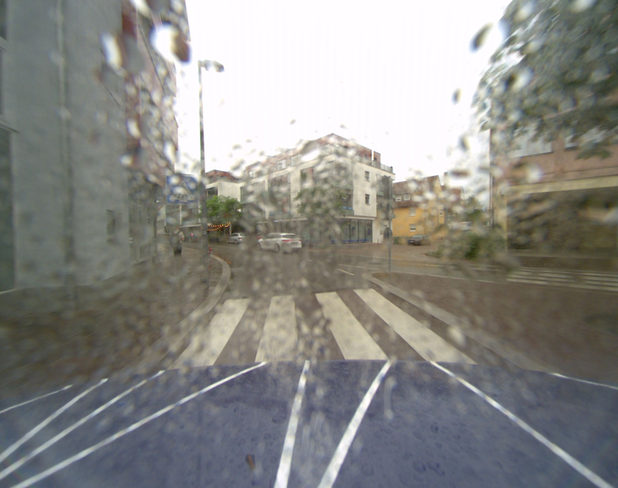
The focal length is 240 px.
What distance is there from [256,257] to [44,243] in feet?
36.0

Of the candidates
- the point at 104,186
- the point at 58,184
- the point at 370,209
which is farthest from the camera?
the point at 370,209

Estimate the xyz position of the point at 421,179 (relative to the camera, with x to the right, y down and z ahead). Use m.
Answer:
(20.84, -11.85, 44.80)

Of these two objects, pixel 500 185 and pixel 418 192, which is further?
pixel 418 192

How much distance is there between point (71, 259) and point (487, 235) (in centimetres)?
1536

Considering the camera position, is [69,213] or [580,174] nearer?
[69,213]

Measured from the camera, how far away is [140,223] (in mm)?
10007

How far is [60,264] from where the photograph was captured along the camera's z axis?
4528 mm

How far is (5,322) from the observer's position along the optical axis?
4.26 meters

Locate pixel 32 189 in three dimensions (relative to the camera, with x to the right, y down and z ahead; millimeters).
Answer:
(-5085, -1015, 4443)

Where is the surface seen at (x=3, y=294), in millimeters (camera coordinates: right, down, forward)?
(-5598, 923, 4475)

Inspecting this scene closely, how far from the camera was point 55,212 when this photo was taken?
178 inches

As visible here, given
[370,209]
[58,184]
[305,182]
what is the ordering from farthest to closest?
[305,182], [370,209], [58,184]

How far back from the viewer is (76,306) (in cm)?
464

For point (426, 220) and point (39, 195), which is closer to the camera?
point (39, 195)

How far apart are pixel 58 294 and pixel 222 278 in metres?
4.43

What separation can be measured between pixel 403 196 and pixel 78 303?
151 feet

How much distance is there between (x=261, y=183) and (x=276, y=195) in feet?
14.0

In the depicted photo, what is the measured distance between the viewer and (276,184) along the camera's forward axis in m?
35.8

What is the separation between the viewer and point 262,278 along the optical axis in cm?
894

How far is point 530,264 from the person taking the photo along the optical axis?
10.5 metres

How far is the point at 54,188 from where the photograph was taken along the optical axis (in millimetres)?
4513

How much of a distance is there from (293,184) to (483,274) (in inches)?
934
